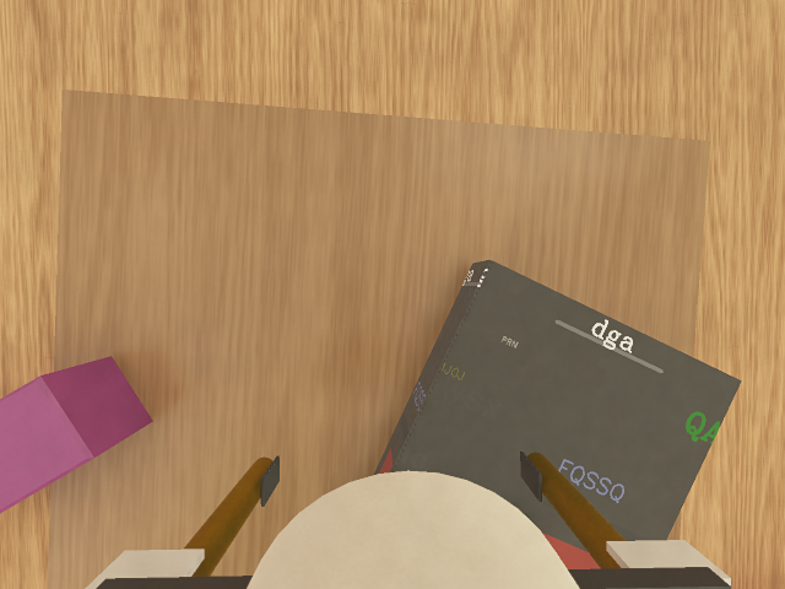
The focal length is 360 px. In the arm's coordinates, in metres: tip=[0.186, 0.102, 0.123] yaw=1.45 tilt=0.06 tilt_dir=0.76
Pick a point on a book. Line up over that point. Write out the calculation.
Book: pixel (561, 408)
Going straight down, the gripper lands at: (392, 412)
Offset right in the image ≈ 0.078 m
Offset up in the image ≈ 0.011 m
Image right, in the arm's axes = (cos(yaw), sin(yaw)) = (cos(1.45), sin(1.45)) = (0.121, 0.993)
Image up, in the arm's axes = (-sin(yaw), cos(yaw)) = (-0.993, 0.121)
Move = offset right × image right + offset up × image up = 0.078 × (0.121, 0.993) + 0.011 × (-0.993, 0.121) = (-0.001, 0.079) m
New position = tip + move = (0.186, 0.102) + (-0.001, 0.079) = (0.185, 0.181) m
Distance to move = √((-0.001)² + 0.079²) = 0.079 m
Lined up before the move (within 0.02 m)? 0.079 ≥ 0.02, so no
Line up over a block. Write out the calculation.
Block: pixel (63, 425)
Going straight down, the gripper lands at: (392, 412)
Offset right in the image ≈ -0.136 m
Offset up in the image ≈ 0.015 m (as if seen from straight overhead; perspective puts the point's pixel below the landing spot)
Image right, in the arm's axes = (cos(yaw), sin(yaw)) = (cos(1.45), sin(1.45)) = (0.121, 0.993)
Image up, in the arm's axes = (-sin(yaw), cos(yaw)) = (-0.993, 0.121)
Move = offset right × image right + offset up × image up = -0.136 × (0.121, 0.993) + 0.015 × (-0.993, 0.121) = (-0.031, -0.133) m
New position = tip + move = (0.186, 0.102) + (-0.031, -0.133) = (0.155, -0.031) m
Distance to move = √((-0.031)² + (-0.133)²) = 0.137 m
Lined up before the move (within 0.02 m)? 0.137 ≥ 0.02, so no
